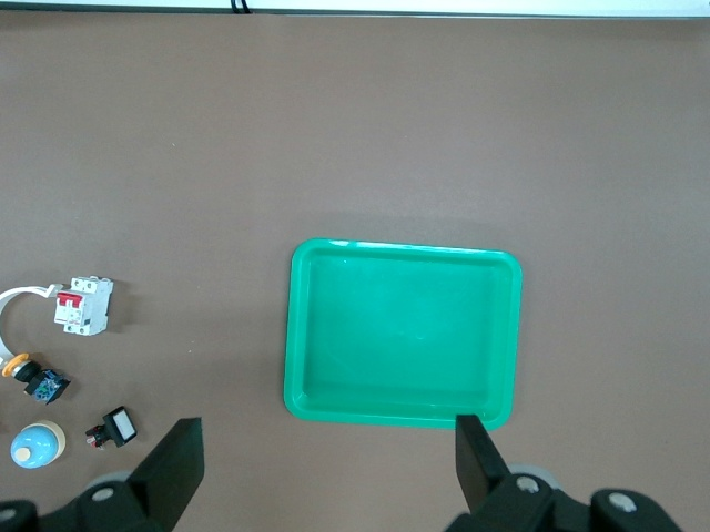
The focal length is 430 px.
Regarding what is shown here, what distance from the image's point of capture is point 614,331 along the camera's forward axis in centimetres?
64.8

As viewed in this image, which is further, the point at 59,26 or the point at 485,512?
the point at 59,26

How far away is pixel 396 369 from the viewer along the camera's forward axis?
0.648 metres

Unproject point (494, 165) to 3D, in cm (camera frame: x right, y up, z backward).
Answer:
(20.4, 15.2, -63.9)

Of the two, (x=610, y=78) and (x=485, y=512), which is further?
(x=610, y=78)

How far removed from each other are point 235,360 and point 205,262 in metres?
0.155

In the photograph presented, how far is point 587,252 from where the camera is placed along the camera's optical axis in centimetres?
64.4

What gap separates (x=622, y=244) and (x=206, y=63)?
67.9 cm

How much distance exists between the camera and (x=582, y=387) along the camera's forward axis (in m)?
0.650

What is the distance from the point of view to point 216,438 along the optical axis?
0.648 meters

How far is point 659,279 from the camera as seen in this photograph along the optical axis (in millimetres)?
646

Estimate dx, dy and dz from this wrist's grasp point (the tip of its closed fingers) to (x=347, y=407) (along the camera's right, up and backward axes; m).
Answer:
(-0.004, -0.147, -0.471)

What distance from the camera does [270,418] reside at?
0.647 metres

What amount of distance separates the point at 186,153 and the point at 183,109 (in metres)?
0.066

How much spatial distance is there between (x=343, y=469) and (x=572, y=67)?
0.698 m

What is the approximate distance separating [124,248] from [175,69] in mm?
277

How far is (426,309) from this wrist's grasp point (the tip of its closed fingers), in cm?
49.4

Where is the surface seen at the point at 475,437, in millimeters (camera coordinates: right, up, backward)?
(36, -52, -130)

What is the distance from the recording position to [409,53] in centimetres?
63.2

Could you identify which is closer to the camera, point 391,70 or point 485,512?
point 485,512

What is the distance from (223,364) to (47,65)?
512mm

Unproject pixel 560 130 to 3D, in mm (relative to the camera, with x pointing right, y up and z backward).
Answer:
(304, 206, -638)

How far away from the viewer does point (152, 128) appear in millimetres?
632

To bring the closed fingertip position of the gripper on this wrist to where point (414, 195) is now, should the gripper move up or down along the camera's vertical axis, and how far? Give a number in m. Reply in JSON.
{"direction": "up", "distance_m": 0.167}

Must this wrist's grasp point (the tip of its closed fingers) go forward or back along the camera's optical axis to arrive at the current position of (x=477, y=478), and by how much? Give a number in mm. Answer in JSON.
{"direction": "back", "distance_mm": 43}
